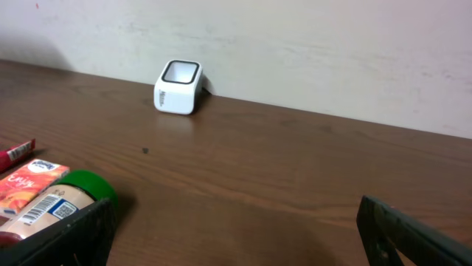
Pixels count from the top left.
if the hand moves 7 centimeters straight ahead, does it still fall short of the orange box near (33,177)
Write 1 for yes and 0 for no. 1
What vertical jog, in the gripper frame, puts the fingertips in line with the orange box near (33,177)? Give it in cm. down by 9.9 centimeters
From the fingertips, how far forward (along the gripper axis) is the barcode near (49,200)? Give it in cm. 9.6 centimeters
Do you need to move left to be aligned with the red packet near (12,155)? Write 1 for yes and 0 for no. 1
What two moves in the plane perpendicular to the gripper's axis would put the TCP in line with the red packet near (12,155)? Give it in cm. left by 31.1 centimeters and down by 9.6 centimeters
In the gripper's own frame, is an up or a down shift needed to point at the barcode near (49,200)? down
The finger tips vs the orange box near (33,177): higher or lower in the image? lower
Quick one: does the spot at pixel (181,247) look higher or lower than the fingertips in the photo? lower
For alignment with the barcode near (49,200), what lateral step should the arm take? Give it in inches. left by 6.6 inches
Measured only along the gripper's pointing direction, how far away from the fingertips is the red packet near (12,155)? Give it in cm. 21.3 centimeters
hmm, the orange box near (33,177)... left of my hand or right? left
